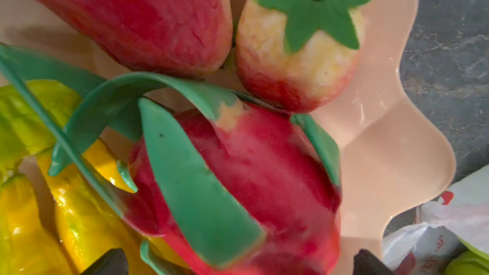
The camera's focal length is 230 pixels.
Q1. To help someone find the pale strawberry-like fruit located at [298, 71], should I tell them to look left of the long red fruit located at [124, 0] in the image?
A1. no

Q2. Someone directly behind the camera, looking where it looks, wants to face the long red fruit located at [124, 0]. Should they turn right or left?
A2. left

